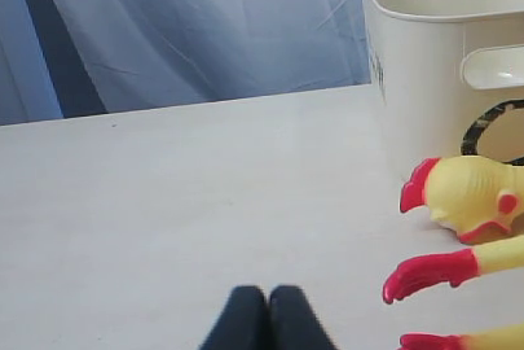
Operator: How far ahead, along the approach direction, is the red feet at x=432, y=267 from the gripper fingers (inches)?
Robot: 6.4 inches more.
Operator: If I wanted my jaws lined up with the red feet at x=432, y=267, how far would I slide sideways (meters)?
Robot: For the red feet at x=432, y=267: 0.078 meters right.
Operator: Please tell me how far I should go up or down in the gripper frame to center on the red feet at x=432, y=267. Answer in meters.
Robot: Move the gripper 0.081 meters down.
